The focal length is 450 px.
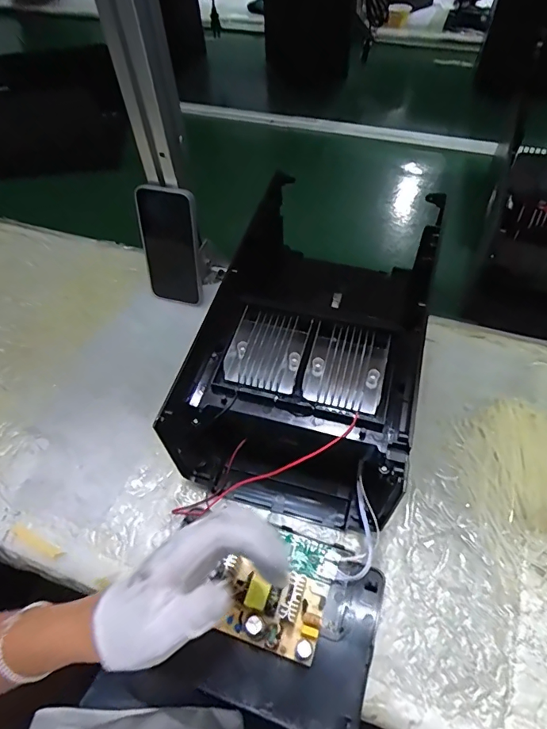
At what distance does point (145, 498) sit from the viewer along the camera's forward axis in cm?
45.3

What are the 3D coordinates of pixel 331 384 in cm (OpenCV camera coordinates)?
(5.2, 1.8, 40.1)

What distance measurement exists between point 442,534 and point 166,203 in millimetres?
467

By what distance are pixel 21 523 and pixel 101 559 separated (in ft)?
0.31

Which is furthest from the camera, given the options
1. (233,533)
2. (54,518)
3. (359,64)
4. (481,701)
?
(359,64)

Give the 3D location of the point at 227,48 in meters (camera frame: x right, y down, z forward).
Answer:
(-0.114, -0.791, 1.121)

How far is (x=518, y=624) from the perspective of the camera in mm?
374

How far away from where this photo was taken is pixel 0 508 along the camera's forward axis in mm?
451

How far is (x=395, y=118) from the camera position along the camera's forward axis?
1.44 metres

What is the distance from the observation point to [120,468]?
470 mm

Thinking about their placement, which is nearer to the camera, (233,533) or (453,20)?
(233,533)

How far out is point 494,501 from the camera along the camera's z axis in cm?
42.8

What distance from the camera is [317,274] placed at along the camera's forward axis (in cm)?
59.8

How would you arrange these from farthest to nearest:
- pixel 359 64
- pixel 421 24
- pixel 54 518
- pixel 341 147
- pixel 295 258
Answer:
pixel 421 24, pixel 359 64, pixel 341 147, pixel 295 258, pixel 54 518

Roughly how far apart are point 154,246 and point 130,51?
0.689 ft

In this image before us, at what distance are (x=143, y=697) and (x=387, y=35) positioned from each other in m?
1.36

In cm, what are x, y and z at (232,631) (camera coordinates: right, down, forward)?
(-3.3, 21.5, 36.1)

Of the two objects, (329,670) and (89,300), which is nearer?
(329,670)

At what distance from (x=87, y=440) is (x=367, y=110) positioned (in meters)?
1.12

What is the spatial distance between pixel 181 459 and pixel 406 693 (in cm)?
26.4

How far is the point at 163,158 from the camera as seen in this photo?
50.1 centimetres

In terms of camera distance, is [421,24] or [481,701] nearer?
[481,701]

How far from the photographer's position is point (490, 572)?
397 millimetres
